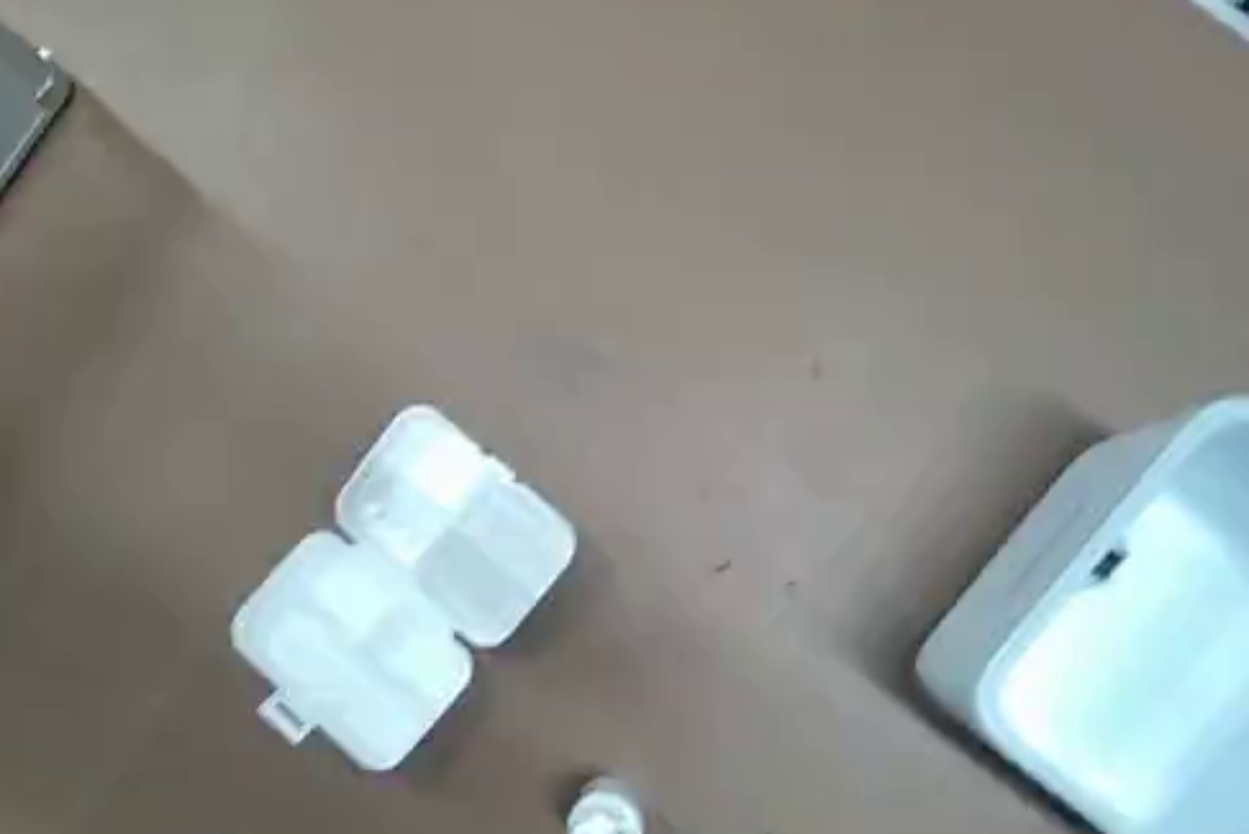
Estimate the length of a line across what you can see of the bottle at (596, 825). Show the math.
True size ≈ 3.7 cm
Edge pixels: (565, 825), (647, 825)
Size in pixels = 647 − 565 = 82 px
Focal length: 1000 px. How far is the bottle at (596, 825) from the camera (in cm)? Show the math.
Distance from the camera = focal length × true size / size in pixels = 1000 × 3.7 / 82 = 45.1 cm
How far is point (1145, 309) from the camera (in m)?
0.45
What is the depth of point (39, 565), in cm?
53.3
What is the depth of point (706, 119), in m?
0.48
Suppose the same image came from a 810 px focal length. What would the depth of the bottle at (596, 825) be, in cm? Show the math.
Distance from the camera = focal length × true size / size in pixels = 810 × 3.7 / 82 = 36.5 cm
